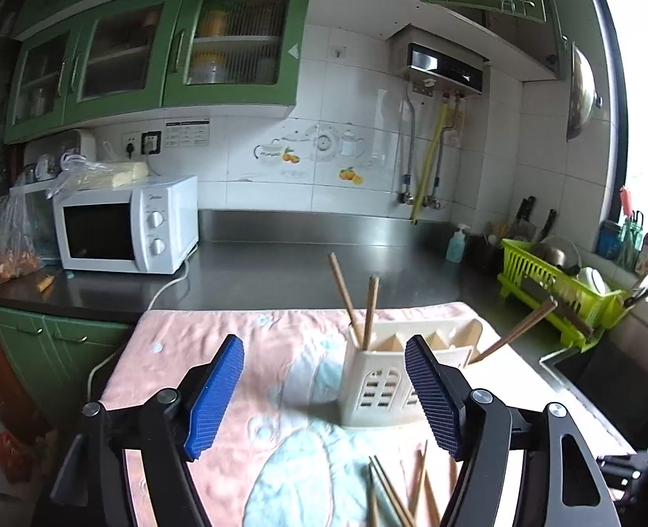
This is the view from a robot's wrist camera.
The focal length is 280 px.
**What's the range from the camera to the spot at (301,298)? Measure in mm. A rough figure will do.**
682 mm.

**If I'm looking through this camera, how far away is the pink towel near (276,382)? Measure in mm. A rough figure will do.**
Approximately 403 mm.

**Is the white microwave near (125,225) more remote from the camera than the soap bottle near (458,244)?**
no

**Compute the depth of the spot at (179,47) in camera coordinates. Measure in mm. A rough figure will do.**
Around 502 mm.

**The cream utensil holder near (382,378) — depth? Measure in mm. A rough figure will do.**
Maybe 297 mm.

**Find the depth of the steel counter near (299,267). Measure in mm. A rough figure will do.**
Depth: 864 mm.

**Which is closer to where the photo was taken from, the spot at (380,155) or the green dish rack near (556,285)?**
The green dish rack near (556,285), by the look of it.

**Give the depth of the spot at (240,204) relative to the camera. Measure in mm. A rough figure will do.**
It's 1020 mm away.

